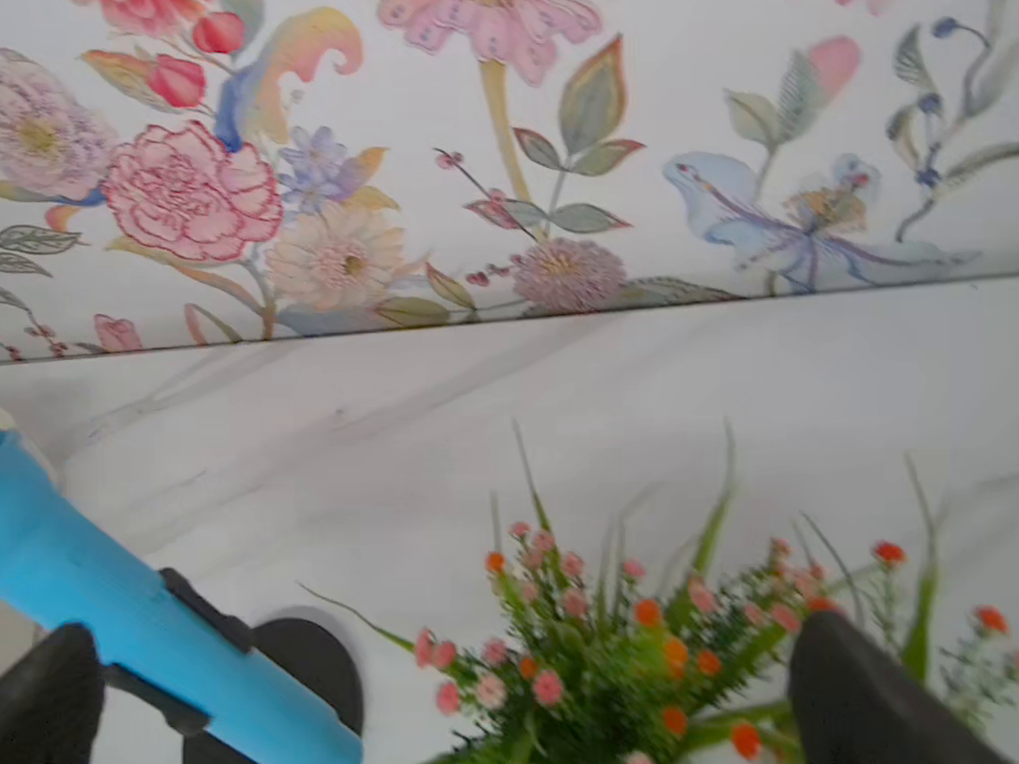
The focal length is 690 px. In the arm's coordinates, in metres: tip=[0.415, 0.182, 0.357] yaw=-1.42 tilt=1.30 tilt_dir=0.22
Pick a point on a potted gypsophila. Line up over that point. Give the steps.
Potted gypsophila: pixel (618, 674)
Spot straight below the gripper: below the image
Gap right in the image: about 0.020 m
Gap up in the image: about 0.061 m
Image right, in the arm's axes = (cos(yaw), sin(yaw)) = (cos(-1.42), sin(-1.42)) = (0.150, -0.989)
Image up, in the arm's axes = (-sin(yaw), cos(yaw)) = (0.989, 0.150)
Move = gap right * image right + gap up * image up = 0.020 * (0.150, -0.989) + 0.061 * (0.989, 0.150) = (0.063, -0.011) m
Goal = tip + move = (0.415, 0.182) + (0.063, -0.011) = (0.478, 0.171) m
Distance to move = sqrt(0.063^2 + (-0.011)^2) = 0.064 m
Lined up before the move (within 0.02 m)? 0.064 >= 0.02, so no
